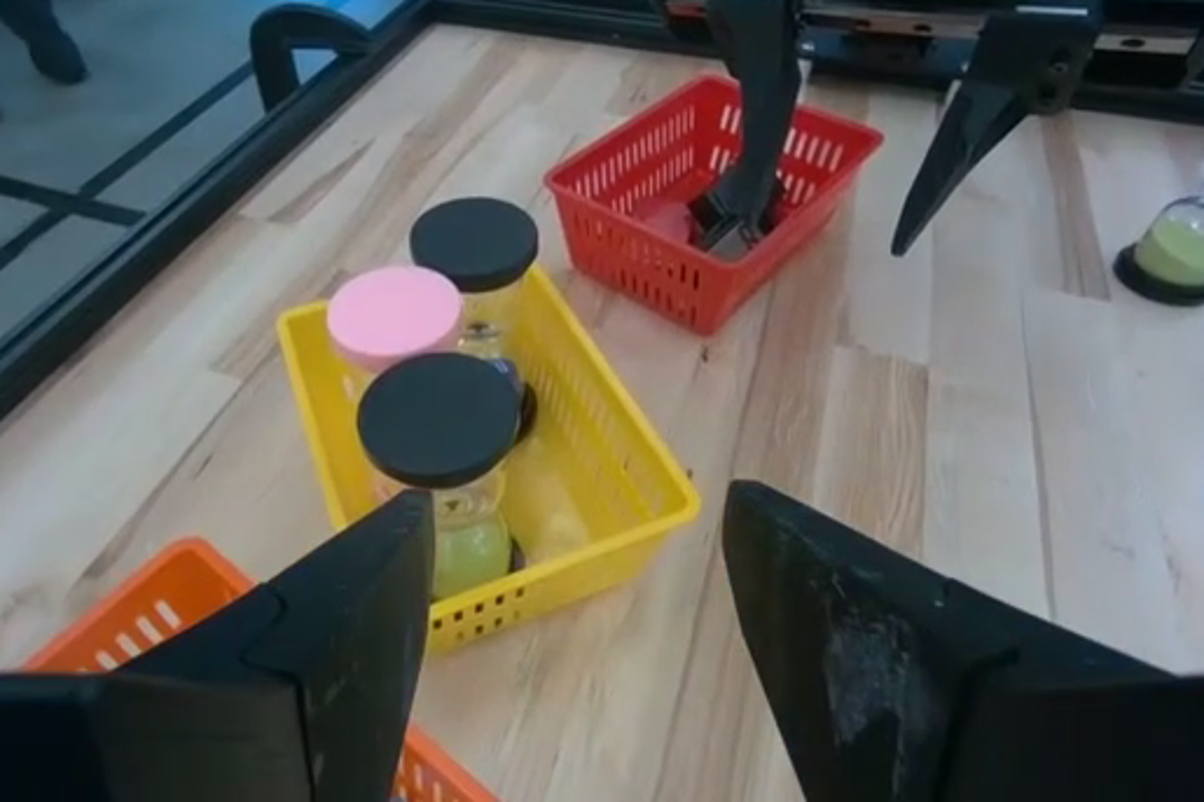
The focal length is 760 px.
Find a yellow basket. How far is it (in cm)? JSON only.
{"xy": [599, 494], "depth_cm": 30.6}
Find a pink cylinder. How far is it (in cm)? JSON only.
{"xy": [398, 307], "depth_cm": 24.6}
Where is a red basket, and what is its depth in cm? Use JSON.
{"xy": [658, 160], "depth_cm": 44.2}
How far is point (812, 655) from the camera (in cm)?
8.1
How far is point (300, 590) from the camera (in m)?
0.071
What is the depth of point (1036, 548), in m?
0.293
